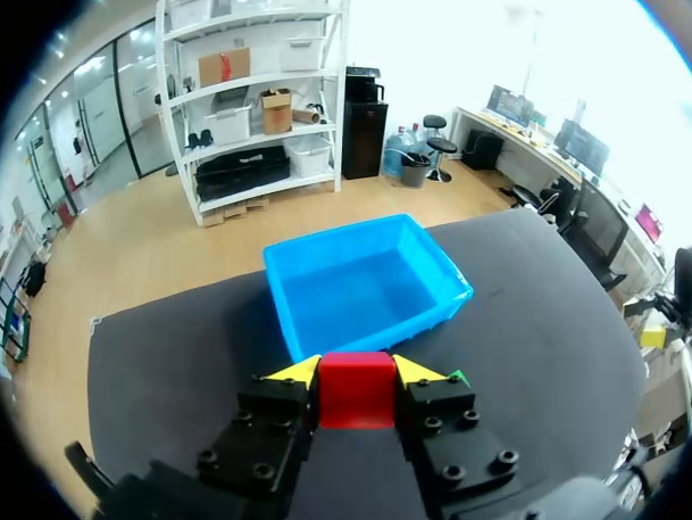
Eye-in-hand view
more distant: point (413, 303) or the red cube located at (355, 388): point (413, 303)
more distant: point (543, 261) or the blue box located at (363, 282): point (543, 261)
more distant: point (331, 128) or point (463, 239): point (331, 128)
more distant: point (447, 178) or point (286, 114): point (447, 178)
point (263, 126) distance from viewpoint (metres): 1.30
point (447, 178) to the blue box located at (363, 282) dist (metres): 2.22
